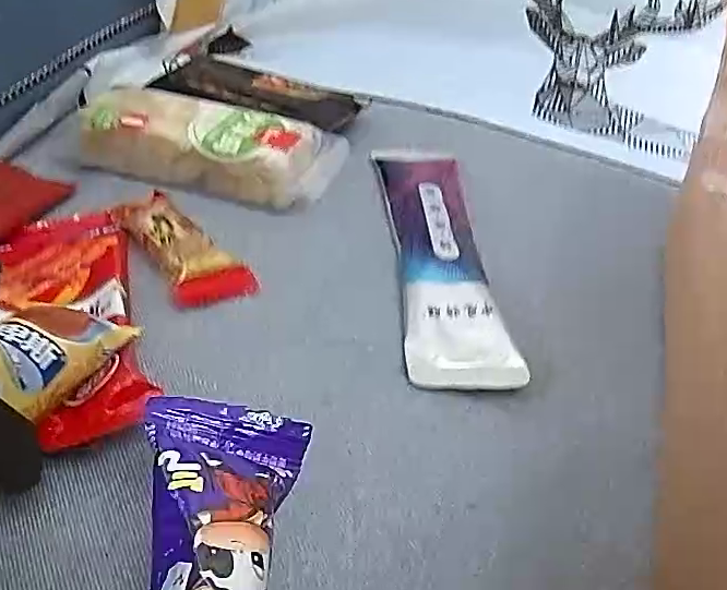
### Which one's further back, the purple candy packet near x=222, y=577 or the spot at pixel x=629, y=575?
The spot at pixel x=629, y=575 is farther.

### What distance is the spot at pixel x=216, y=574 from the camera at?
Estimated at 0.134 m.

### Which of the two, the spot at pixel x=295, y=141 or the spot at pixel x=199, y=440, is further from the camera?
My answer is the spot at pixel x=295, y=141.

### Are the camera and the spot at pixel x=50, y=440 less than 0.3 m apart? Return a boolean.
True

### How far from the camera would you say the spot at pixel x=410, y=124 is?
Approximately 0.428 m.

### Please give distance of the purple candy packet near x=222, y=577 from the spot at pixel x=410, y=124.
Looks like 0.329 m.

### Would you say the spot at pixel x=474, y=236 lies more than 0.14 m from where the camera is? Return a boolean.
True

### I need the actual distance from the spot at pixel x=199, y=440 to the spot at pixel x=629, y=575, not the on-screen one.
About 0.130 m.

